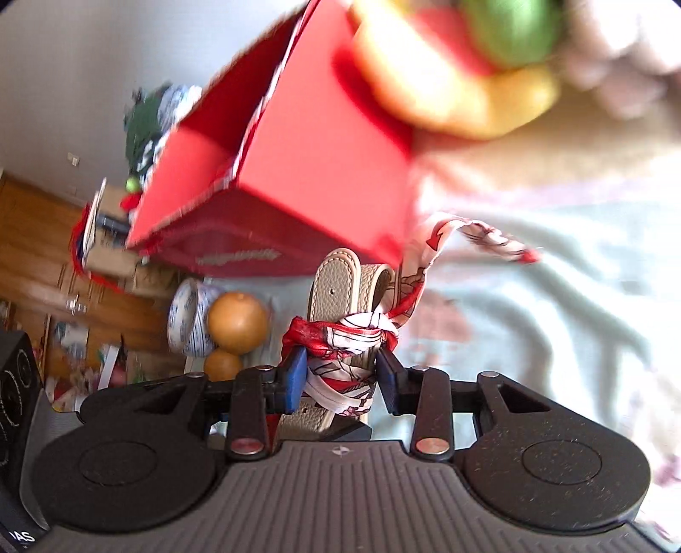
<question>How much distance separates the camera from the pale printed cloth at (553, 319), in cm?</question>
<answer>Approximately 14.0 cm.</answer>
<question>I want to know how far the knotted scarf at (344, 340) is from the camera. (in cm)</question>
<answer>Approximately 12.7 cm.</answer>
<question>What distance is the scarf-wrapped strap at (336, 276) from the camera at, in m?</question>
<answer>Approximately 0.142 m.</answer>
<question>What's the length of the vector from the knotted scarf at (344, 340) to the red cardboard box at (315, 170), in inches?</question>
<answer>Approximately 3.4 in.</answer>
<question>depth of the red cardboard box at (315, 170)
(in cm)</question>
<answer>Approximately 15.6 cm.</answer>
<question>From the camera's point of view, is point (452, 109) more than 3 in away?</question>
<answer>Yep.</answer>
